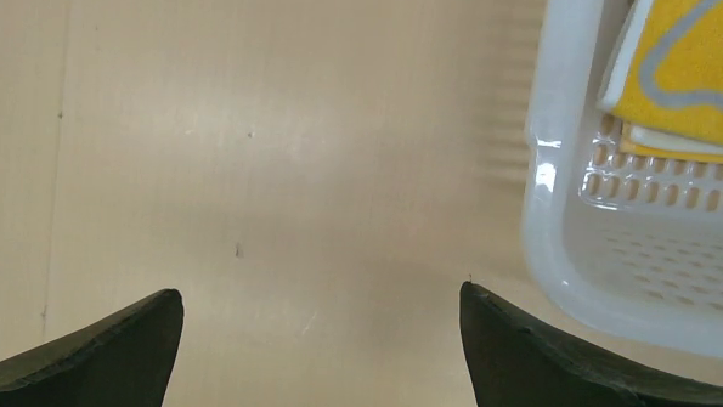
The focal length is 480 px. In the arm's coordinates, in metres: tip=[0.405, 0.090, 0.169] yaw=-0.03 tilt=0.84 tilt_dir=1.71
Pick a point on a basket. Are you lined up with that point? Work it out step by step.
Basket: at (553, 208)
Going straight down, the gripper lands at: (372, 255)
Error right in the picture ≈ 0.076 m
Error up in the picture ≈ 0.026 m
Picture right, in the arm's axes = (cos(yaw), sin(yaw)) = (cos(-0.03), sin(-0.03)) = (1.000, -0.030)
Picture up, in the arm's axes = (-sin(yaw), cos(yaw)) = (0.030, 1.000)
Move = error right · picture right + error up · picture up = 0.076 · (1.000, -0.030) + 0.026 · (0.030, 1.000) = (0.077, 0.024) m
Target = tip + move = (0.405, 0.090) + (0.077, 0.024) = (0.482, 0.114) m
Length of the move = √(0.077² + 0.024²) = 0.081 m
Lined up (within 0.02 m)? 0.081 ≥ 0.02, so no
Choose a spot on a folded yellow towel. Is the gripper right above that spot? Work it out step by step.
Folded yellow towel: at (687, 38)
Going straight down, the gripper lands at: (372, 255)
Error right in the picture ≈ 0.134 m
Error up in the picture ≈ 0.093 m
Picture right, in the arm's axes = (cos(yaw), sin(yaw)) = (cos(-0.03), sin(-0.03)) = (1.000, -0.030)
Picture up, in the arm's axes = (-sin(yaw), cos(yaw)) = (0.030, 1.000)
Move = error right · picture right + error up · picture up = 0.134 · (1.000, -0.030) + 0.093 · (0.030, 1.000) = (0.137, 0.089) m
Target = tip + move = (0.405, 0.090) + (0.137, 0.089) = (0.542, 0.179) m
Length of the move = √(0.137² + 0.089²) = 0.163 m
Lined up (within 0.02 m)? 0.163 ≥ 0.02, so no
